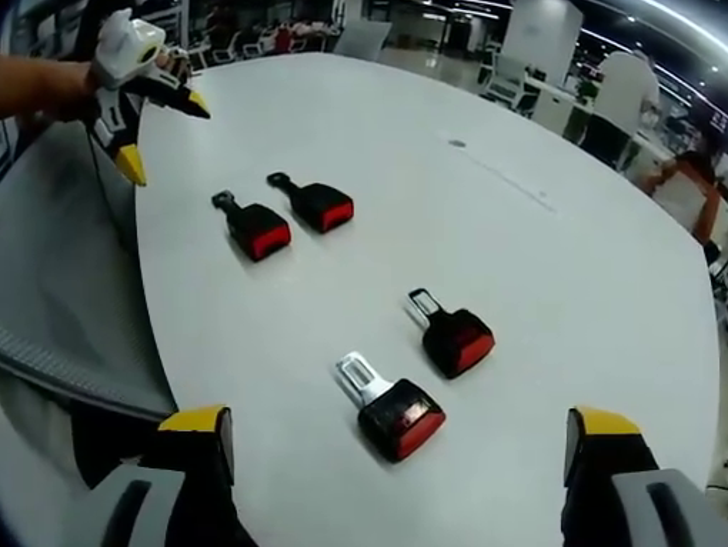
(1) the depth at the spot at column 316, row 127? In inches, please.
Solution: Depth: 23.6 inches.
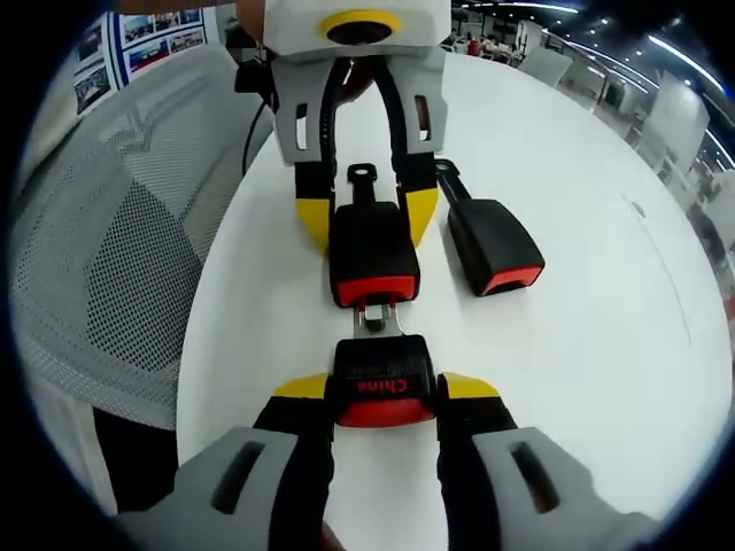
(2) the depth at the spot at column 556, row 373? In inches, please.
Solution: Depth: 4.8 inches.
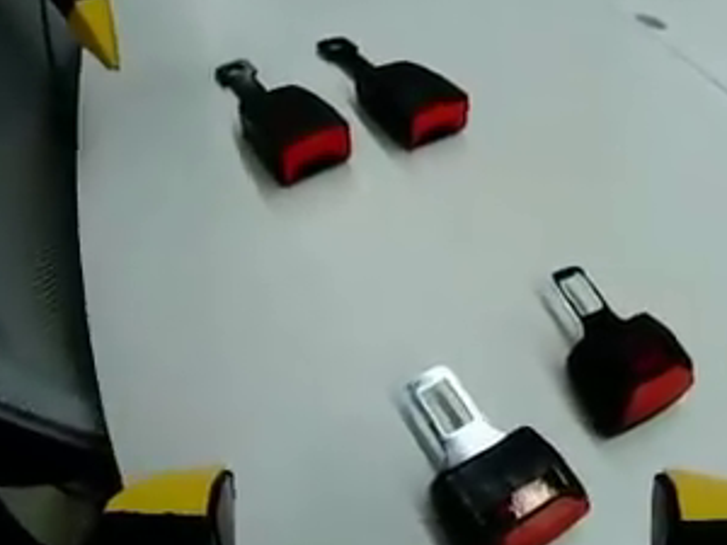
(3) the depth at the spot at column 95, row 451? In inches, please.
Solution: Depth: 8.2 inches.
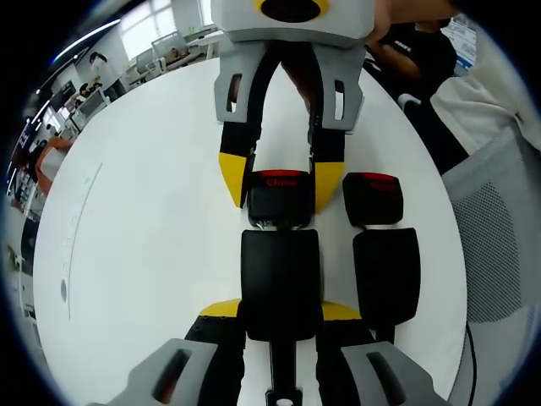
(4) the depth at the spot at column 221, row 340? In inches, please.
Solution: Depth: 2.4 inches.
